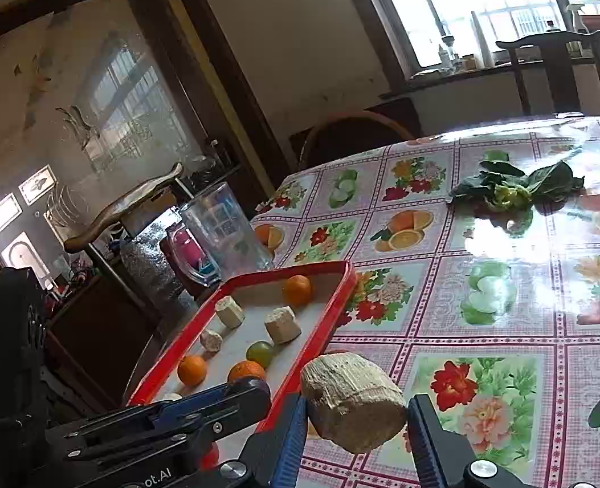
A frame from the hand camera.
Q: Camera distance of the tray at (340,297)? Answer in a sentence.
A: Relative to the camera, the tray at (340,297) sits at a depth of 33.0 cm.
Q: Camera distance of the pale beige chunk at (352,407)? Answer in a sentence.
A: Relative to the camera, the pale beige chunk at (352,407) sits at a depth of 10.2 cm.
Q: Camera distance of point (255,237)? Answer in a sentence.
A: Relative to the camera, point (255,237) sits at a depth of 50.0 cm.
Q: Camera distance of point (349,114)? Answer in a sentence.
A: Relative to the camera, point (349,114) sits at a depth of 180.4 cm.
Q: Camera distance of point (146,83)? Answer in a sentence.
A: Relative to the camera, point (146,83) sits at a depth of 156.8 cm.
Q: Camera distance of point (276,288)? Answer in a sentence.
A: Relative to the camera, point (276,288) sits at a depth of 43.6 cm.
